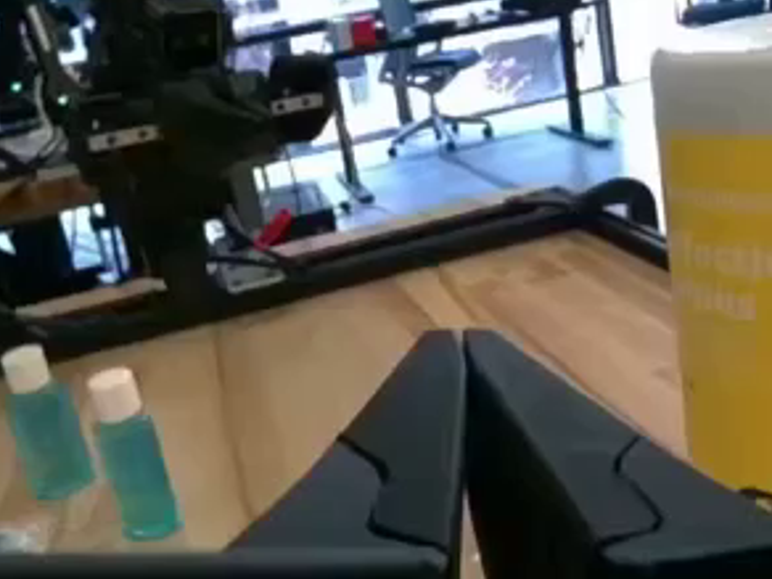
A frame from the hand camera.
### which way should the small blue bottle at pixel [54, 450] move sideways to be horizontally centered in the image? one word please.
Right.

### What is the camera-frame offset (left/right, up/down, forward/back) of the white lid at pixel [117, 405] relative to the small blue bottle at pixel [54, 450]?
Right by 61mm, up by 42mm, back by 76mm.

